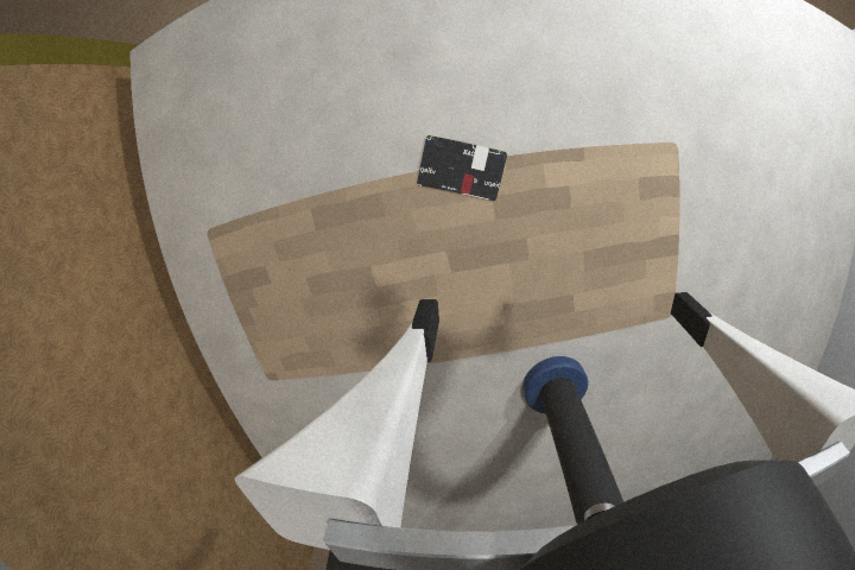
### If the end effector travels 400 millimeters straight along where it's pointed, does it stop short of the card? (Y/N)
N

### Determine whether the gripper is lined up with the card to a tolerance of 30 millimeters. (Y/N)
N

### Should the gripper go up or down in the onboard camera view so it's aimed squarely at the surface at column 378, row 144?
up

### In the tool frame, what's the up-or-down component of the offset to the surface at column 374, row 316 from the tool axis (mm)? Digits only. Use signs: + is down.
138

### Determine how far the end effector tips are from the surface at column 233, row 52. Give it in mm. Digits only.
440

